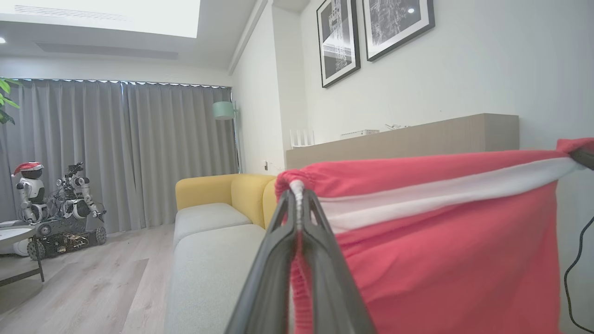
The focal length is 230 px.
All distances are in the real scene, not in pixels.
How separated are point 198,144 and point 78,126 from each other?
1.513 metres

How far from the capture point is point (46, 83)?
2.719 m

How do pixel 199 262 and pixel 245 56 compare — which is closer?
pixel 199 262

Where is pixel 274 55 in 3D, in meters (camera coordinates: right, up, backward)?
(-0.195, 1.078, -2.005)

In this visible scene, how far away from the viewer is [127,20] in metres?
2.330

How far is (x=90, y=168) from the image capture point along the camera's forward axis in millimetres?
2933

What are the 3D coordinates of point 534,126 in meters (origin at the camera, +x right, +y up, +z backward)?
(0.807, 0.170, -0.730)

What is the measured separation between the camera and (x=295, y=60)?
6.826ft

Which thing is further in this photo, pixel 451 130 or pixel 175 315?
pixel 451 130

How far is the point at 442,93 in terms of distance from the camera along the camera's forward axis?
3.333ft

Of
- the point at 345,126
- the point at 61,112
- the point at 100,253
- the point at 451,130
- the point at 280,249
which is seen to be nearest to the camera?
the point at 280,249

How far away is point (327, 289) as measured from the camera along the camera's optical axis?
6.1 cm

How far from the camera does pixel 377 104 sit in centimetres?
136.6

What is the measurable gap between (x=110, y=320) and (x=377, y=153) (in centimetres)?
167.2

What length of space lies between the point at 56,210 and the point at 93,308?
2059mm

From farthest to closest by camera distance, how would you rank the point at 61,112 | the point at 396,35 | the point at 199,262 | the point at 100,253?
1. the point at 61,112
2. the point at 100,253
3. the point at 396,35
4. the point at 199,262

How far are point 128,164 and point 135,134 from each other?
1.432ft

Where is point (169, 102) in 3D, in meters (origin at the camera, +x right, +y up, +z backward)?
(-1.927, 1.128, -3.382)

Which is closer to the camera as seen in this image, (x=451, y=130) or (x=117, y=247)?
(x=451, y=130)

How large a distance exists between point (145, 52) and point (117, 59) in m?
0.449

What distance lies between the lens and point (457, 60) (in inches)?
37.06

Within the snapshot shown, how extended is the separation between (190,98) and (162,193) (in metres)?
1.534

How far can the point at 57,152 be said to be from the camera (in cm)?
277.2
